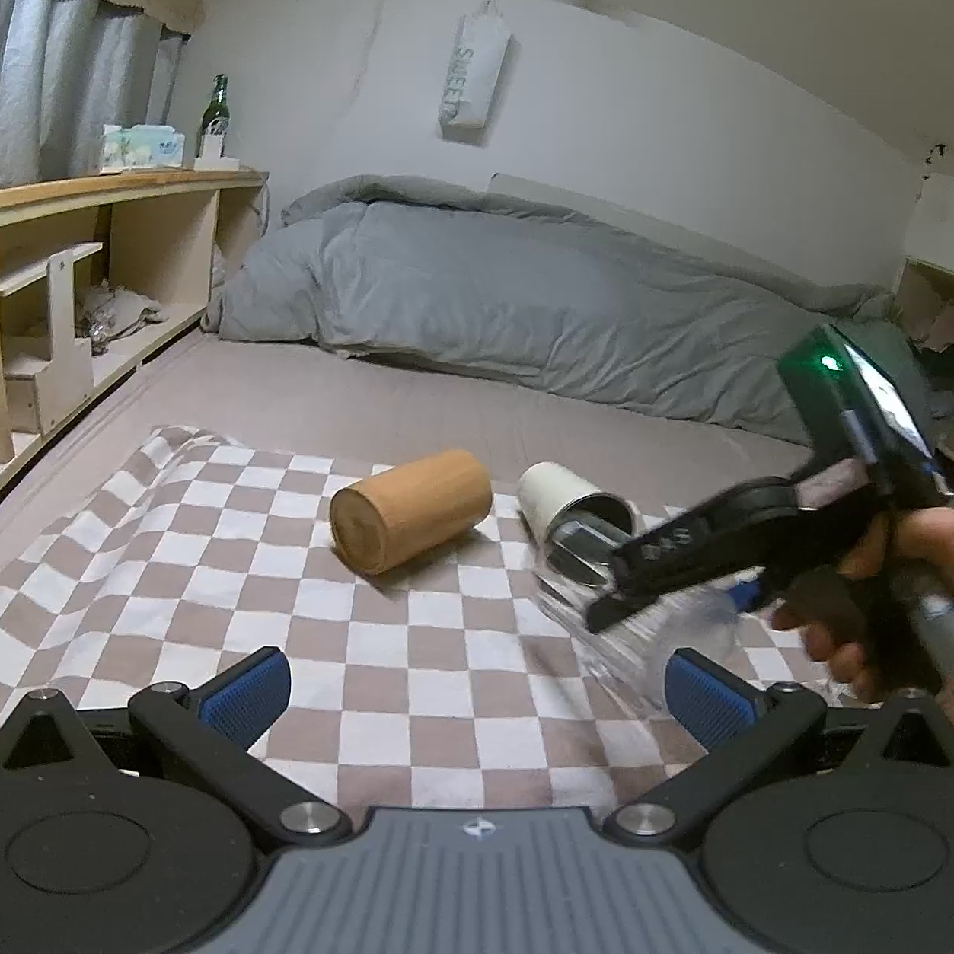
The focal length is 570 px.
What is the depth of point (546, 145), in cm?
120.4
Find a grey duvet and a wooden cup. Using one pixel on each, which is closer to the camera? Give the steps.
Grey duvet: at (555, 307), depth ≈ 109.4 cm
Wooden cup: at (410, 519), depth ≈ 40.8 cm
Comparison: 40.8 < 109.4
Closer: wooden cup
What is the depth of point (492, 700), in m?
0.35
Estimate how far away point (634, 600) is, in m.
0.24
